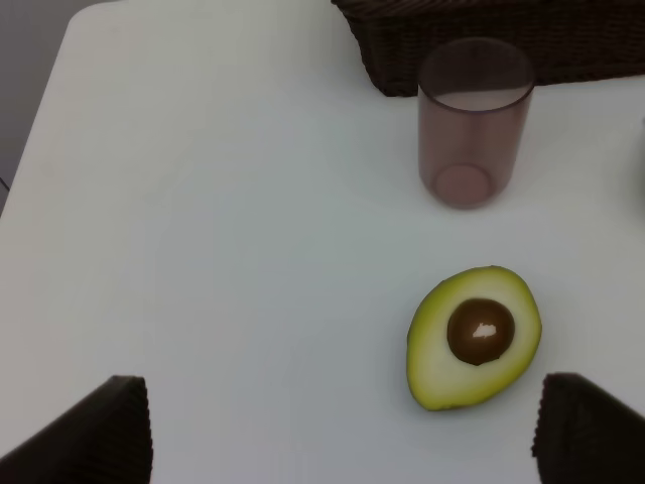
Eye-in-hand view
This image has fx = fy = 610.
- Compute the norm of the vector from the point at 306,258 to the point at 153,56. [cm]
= 23.7
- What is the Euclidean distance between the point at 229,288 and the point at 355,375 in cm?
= 9.4
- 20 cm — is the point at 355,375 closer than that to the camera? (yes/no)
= No.
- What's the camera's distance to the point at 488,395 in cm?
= 29.4
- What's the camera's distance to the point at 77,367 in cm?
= 34.9
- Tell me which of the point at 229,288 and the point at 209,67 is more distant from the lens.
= point at 209,67
